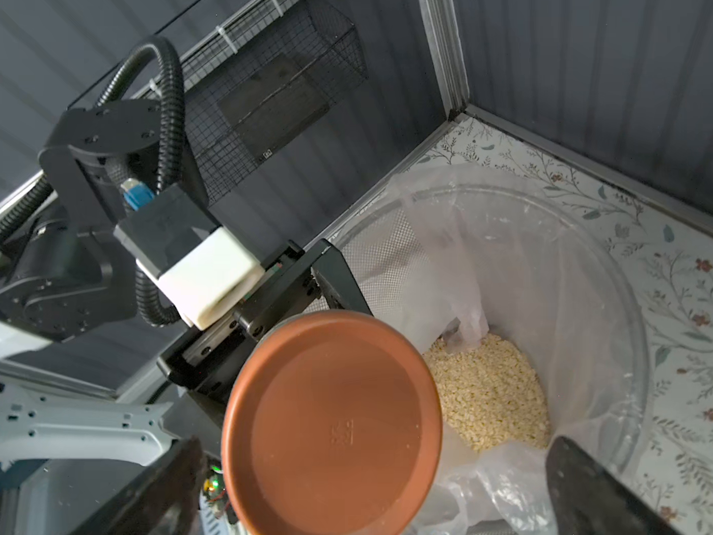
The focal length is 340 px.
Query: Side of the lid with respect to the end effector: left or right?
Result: left
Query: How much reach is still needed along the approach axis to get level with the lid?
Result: 0.018 m
